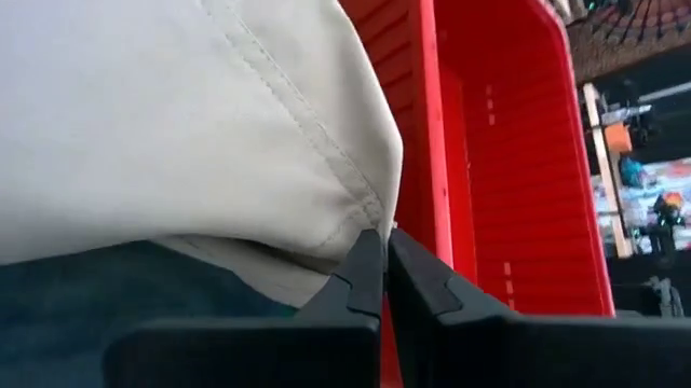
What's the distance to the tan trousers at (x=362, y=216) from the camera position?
5.1 in
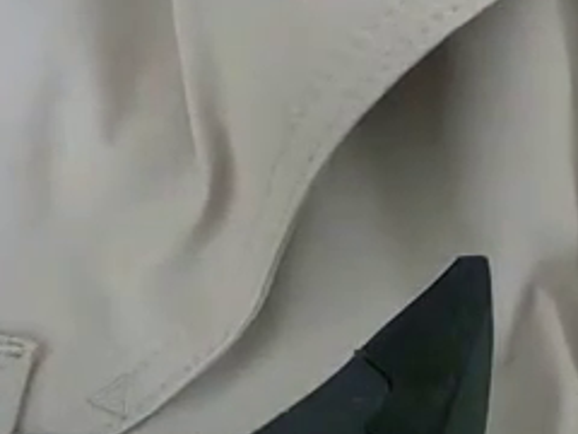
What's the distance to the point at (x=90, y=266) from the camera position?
6.4 in
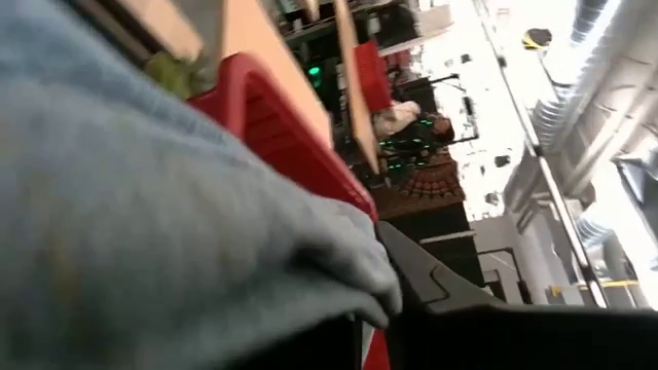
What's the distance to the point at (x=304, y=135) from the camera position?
15.7 in
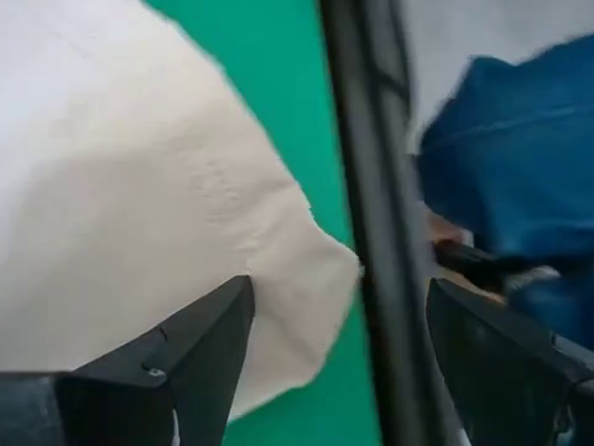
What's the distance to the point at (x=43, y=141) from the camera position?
4.6 in
